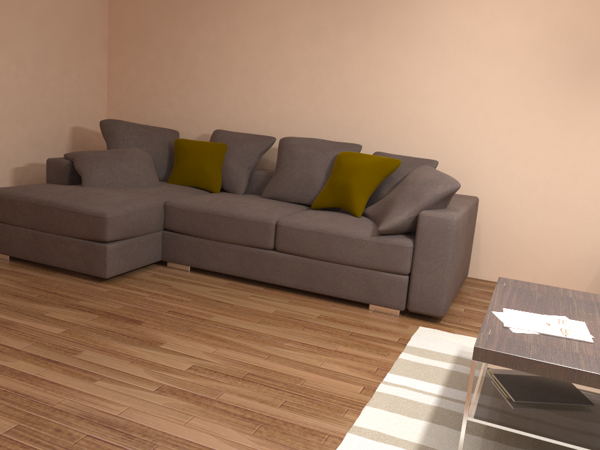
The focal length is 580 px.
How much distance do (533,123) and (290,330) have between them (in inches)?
109

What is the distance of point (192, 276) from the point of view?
4585 mm

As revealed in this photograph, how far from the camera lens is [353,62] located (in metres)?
5.36

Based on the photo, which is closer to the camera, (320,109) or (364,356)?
(364,356)

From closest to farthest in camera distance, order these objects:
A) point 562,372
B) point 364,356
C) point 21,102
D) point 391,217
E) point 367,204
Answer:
point 562,372, point 364,356, point 391,217, point 367,204, point 21,102

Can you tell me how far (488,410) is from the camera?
7.45ft

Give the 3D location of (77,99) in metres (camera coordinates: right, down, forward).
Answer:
(-2.34, -1.32, 6.11)

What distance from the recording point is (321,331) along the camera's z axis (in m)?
3.67

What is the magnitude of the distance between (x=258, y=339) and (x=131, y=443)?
1235mm

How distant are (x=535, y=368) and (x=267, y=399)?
125cm

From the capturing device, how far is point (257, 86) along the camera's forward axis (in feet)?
18.9

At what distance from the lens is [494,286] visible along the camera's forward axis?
16.4ft

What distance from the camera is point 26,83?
18.0 feet

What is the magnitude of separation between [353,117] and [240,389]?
129 inches

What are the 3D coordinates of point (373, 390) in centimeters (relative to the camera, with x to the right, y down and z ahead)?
(37, 84, 294)

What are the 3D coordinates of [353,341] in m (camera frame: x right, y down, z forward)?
(0.32, 0.71, 3.54)

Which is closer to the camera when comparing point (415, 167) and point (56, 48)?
point (415, 167)

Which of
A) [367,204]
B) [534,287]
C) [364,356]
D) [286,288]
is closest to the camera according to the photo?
[534,287]

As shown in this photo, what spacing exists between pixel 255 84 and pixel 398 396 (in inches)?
149

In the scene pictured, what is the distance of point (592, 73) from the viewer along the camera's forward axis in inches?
182

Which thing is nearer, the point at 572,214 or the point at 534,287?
the point at 534,287

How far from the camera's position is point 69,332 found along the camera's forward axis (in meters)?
3.34

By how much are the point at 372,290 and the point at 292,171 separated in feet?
4.62
